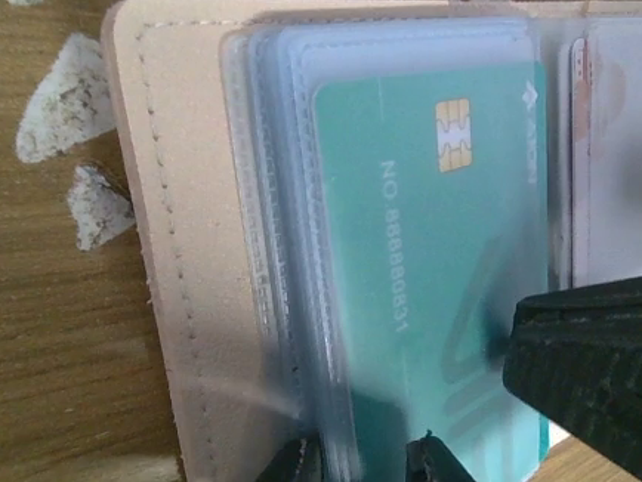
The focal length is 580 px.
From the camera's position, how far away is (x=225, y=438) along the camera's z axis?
8.3 centimetres

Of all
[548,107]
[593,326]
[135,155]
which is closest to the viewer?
[135,155]

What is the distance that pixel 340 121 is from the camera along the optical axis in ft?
0.26

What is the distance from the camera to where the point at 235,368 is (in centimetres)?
8.3

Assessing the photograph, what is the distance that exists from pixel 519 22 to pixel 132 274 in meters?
0.07

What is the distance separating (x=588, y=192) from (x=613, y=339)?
5.0 centimetres

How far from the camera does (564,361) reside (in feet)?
0.30

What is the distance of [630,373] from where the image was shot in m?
0.08

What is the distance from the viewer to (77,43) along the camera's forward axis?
7.2 centimetres

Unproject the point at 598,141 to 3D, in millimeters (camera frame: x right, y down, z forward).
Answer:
(62, -22, 126)

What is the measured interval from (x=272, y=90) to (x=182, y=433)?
48mm

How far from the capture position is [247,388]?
8.4 cm

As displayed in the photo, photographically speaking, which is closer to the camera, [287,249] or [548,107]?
[287,249]

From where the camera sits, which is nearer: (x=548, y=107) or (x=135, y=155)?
(x=135, y=155)

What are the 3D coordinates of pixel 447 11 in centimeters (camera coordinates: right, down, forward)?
(2.3, -4.1, 10.5)

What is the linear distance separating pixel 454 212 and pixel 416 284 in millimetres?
14

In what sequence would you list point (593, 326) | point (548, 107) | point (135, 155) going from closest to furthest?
point (135, 155)
point (593, 326)
point (548, 107)

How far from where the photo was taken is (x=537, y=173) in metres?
0.11

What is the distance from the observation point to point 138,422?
83mm

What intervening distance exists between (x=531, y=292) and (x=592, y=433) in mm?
28

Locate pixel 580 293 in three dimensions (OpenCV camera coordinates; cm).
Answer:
(4.6, 0.9, 9.9)

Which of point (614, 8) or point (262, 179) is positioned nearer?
point (262, 179)
